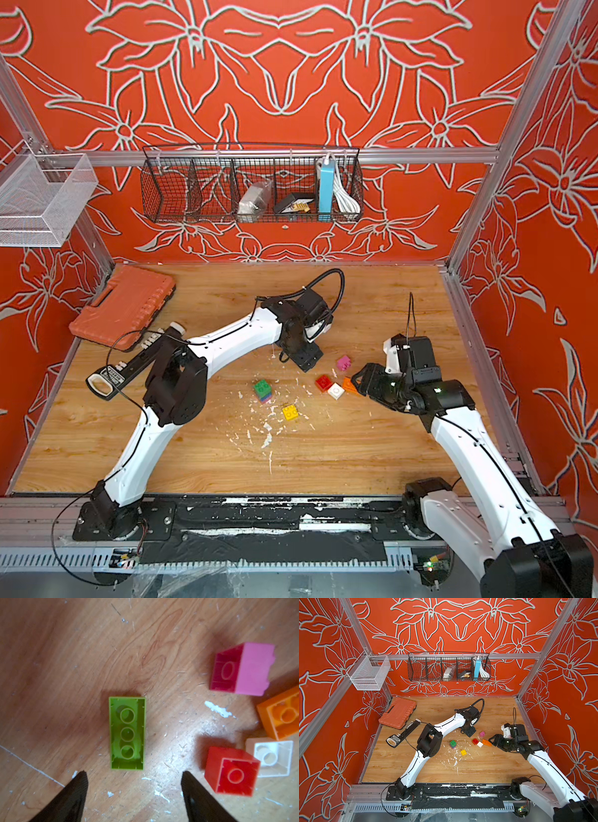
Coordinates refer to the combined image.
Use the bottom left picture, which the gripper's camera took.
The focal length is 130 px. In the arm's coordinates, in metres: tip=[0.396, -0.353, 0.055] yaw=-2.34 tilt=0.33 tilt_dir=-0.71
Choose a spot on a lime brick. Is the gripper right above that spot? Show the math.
Lime brick: pixel (127, 733)
Going straight down, the gripper lands at: (134, 760)
Offset right in the image ≈ -0.007 m
Offset up in the image ≈ 0.026 m
Image right, in the arm's axes = (cos(yaw), sin(yaw)) = (cos(-2.34), sin(-2.34)) = (-0.696, -0.718)
Image up, in the arm's axes = (-sin(yaw), cos(yaw)) = (0.718, -0.696)
Move = offset right × image right + offset up × image up = -0.007 × (-0.696, -0.718) + 0.026 × (0.718, -0.696) = (0.024, -0.013) m
Goal = tip + move = (0.396, -0.353) + (0.024, -0.013) = (0.420, -0.366) m
Length of the move = √(0.024² + (-0.013)²) = 0.027 m
Lined up (within 0.02 m)? 0.027 ≥ 0.02, so no
